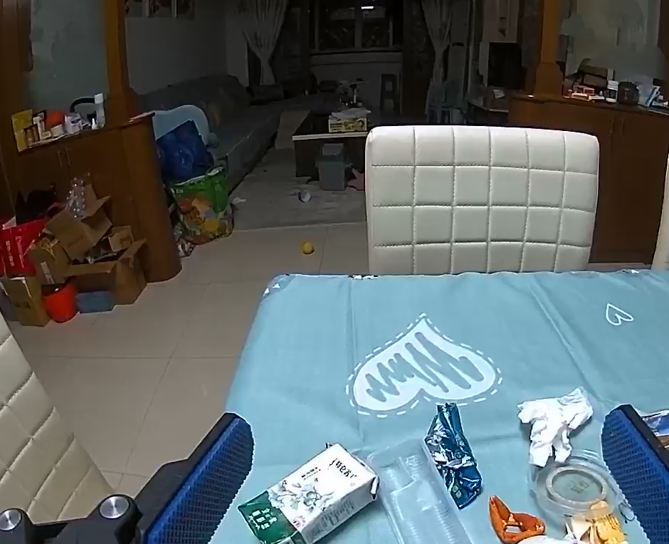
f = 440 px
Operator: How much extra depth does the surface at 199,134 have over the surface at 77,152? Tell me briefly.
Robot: It's 70.6 centimeters deeper.
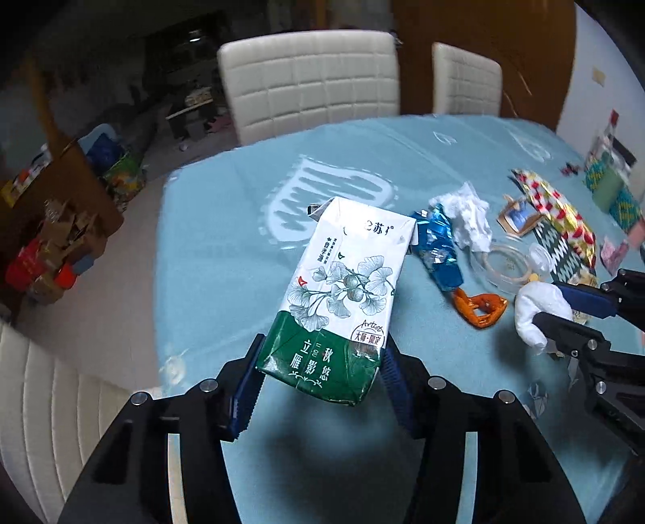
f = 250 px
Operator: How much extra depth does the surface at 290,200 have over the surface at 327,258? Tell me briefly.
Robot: It's 14.9 centimeters deeper.
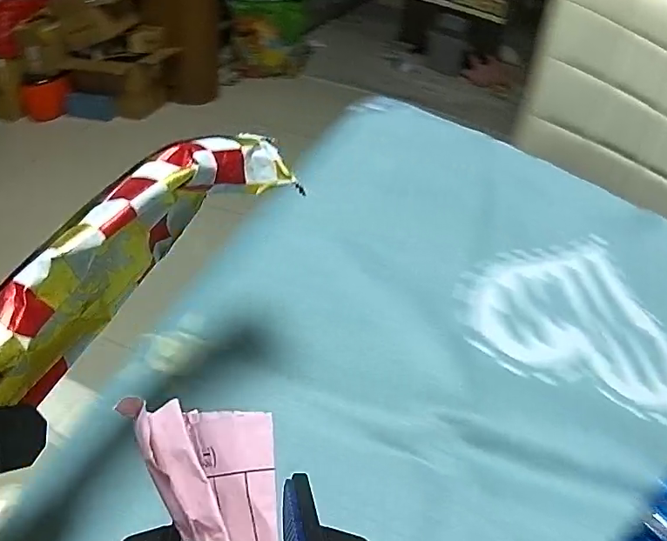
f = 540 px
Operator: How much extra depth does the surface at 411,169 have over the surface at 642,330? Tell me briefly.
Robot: It's 8.4 centimeters deeper.
